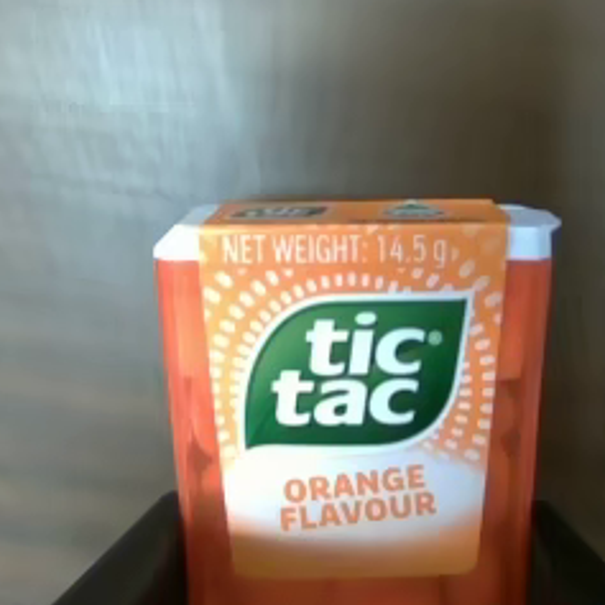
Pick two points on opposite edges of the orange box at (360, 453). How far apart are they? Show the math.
Real span ≈ 3.4 cm
Edges: (177, 453), (534, 453)
Apparent span = 534 − 177 = 357 px
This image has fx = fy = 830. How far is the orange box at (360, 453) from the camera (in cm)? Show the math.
Distance from the camera = focal length × real span ÷ apparent span = 830 × 3.4 ÷ 357 = 7.9 cm
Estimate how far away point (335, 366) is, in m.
0.075
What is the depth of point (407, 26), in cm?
9.6
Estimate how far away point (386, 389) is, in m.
0.075
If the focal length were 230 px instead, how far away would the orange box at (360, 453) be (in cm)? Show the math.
Distance from the camera = focal length × real span ÷ apparent span = 230 × 3.4 ÷ 357 = 2.2 cm
